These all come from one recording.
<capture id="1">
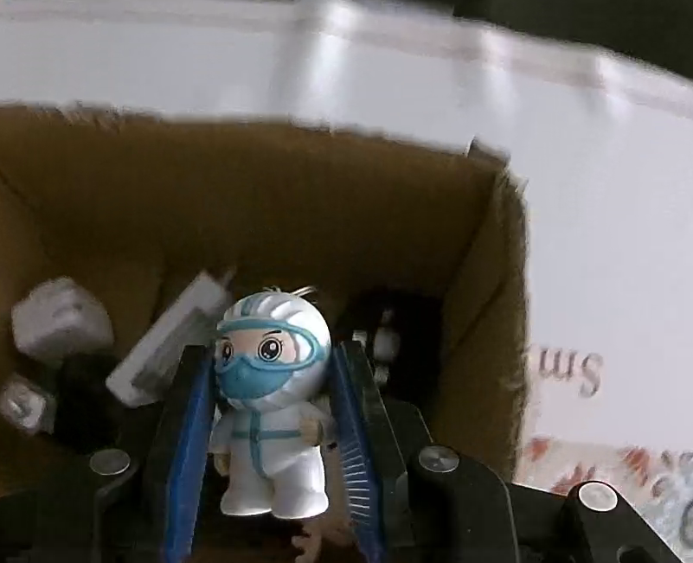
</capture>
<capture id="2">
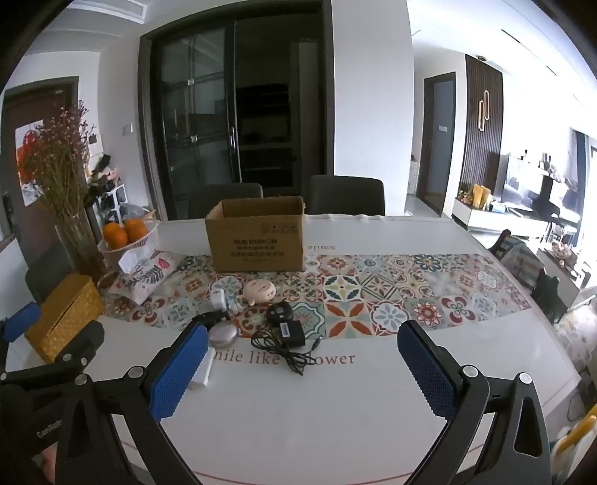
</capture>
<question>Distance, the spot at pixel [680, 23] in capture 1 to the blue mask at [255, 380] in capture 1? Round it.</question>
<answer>approx 24 inches</answer>
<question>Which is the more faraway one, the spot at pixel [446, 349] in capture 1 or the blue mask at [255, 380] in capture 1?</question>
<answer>My answer is the spot at pixel [446, 349] in capture 1.</answer>
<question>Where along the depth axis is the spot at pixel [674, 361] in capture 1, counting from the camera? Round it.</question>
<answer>11 inches.</answer>
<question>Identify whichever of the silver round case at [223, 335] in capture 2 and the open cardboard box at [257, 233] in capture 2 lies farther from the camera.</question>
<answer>The open cardboard box sits farther back.</answer>
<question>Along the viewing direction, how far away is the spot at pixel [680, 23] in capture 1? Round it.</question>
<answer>Around 18 inches.</answer>
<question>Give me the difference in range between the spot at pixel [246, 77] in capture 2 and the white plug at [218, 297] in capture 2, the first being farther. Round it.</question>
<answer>Just about 38 inches.</answer>
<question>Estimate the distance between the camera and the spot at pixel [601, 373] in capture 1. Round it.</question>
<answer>Roughly 11 inches from the viewpoint.</answer>
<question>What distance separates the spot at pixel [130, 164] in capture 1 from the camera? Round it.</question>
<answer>8 inches or so.</answer>
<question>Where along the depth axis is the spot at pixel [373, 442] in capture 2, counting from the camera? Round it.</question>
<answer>About 9 inches from the camera.</answer>
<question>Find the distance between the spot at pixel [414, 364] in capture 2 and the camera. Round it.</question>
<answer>It's roughly 3 inches from the lens.</answer>
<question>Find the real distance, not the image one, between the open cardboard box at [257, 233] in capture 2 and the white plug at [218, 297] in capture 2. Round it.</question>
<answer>~7 inches</answer>
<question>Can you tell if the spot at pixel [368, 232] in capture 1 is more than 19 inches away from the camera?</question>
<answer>Nope</answer>
